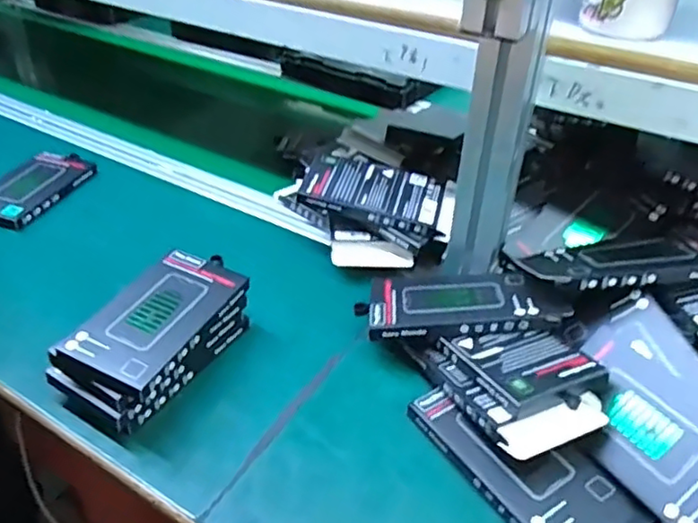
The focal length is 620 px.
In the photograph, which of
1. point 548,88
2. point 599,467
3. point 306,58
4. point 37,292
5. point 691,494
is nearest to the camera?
point 691,494

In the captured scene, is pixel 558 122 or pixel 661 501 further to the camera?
pixel 558 122

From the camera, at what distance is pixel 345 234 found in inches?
23.23

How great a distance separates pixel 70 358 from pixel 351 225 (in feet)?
0.916

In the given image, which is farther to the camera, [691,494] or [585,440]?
[585,440]

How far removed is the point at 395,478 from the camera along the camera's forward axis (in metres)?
0.429

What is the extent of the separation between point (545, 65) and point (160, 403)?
15.15 inches

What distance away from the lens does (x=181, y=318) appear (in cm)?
46.3

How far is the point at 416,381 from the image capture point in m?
0.485

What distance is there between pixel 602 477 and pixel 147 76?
1135 millimetres

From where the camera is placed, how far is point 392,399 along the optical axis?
0.473 m

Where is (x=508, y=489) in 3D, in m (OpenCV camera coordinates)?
(0.103, 0.147, 0.413)

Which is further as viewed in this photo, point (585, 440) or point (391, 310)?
point (391, 310)

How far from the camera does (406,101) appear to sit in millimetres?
903

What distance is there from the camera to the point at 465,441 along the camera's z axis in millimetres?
440

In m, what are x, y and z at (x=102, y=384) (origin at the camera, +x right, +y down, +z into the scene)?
(-0.169, 0.084, 0.425)

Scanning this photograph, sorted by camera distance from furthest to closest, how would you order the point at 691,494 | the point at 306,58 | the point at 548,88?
1. the point at 306,58
2. the point at 548,88
3. the point at 691,494

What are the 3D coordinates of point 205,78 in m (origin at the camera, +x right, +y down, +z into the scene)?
(-0.288, -0.368, 1.228)

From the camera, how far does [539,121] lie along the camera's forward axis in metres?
0.673

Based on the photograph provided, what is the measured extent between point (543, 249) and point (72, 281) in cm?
45.9

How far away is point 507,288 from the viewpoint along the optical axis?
51.3cm

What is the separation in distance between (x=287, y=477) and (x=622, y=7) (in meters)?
0.402

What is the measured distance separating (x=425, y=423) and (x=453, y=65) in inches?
11.33
